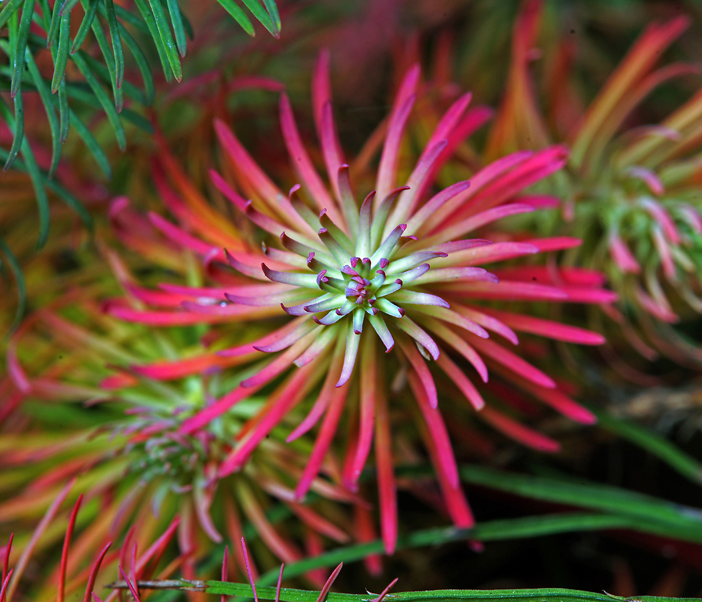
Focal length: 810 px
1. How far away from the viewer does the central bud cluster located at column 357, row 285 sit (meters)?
0.074 m
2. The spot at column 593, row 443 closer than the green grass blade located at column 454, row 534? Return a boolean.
false
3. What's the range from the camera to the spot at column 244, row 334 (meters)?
0.095 m
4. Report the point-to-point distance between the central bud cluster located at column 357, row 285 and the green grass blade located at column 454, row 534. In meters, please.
0.036 m
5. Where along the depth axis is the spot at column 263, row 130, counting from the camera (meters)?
0.122 m
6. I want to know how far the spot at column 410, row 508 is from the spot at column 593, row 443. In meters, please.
0.028 m
